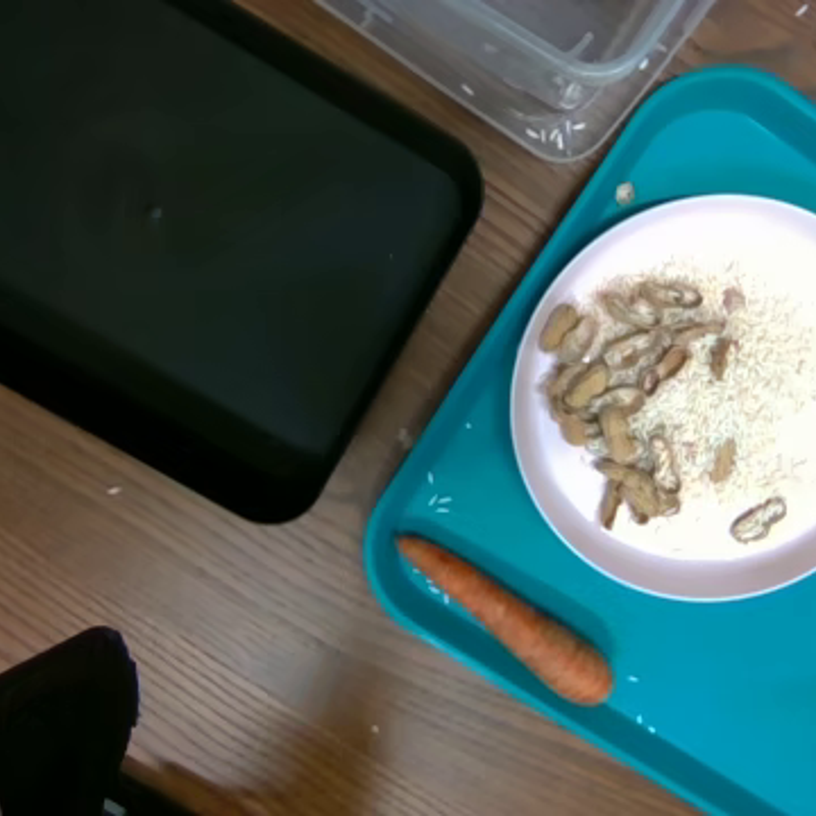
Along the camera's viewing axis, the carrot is 35.0 centimeters out.
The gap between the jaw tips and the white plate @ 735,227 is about 28.7 centimeters.
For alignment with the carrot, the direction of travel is right.
